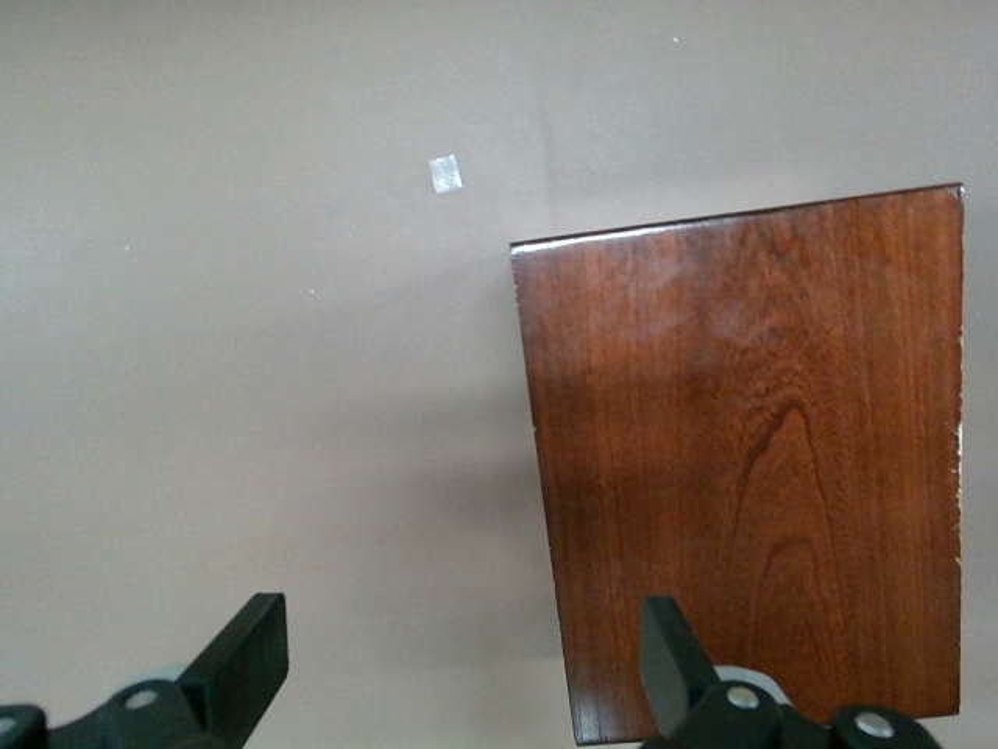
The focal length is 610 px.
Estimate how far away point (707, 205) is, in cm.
54.0
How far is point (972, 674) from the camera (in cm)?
61.5
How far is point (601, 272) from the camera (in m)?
0.353
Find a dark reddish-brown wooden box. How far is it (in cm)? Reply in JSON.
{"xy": [747, 453], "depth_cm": 36.8}
